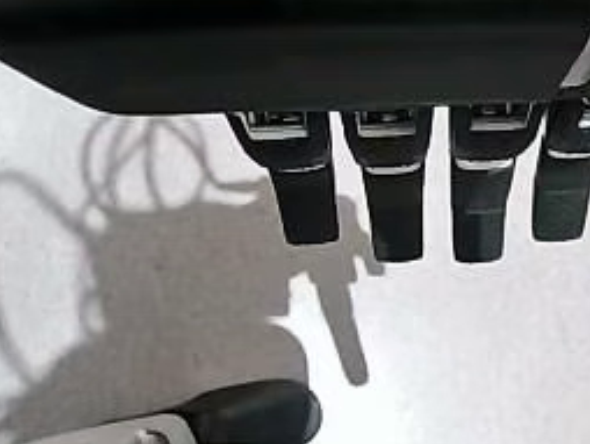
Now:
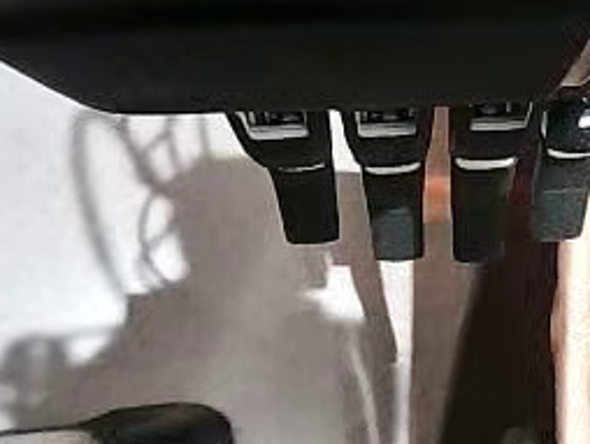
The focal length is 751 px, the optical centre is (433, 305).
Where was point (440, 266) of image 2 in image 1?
out of view
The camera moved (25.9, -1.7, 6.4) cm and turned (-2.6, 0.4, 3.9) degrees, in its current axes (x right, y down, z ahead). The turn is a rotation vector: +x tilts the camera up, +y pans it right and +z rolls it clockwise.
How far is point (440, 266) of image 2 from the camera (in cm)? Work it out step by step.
Same point in image 1: out of view, so can't triangulate
Depth by eye ~ 60.7 cm
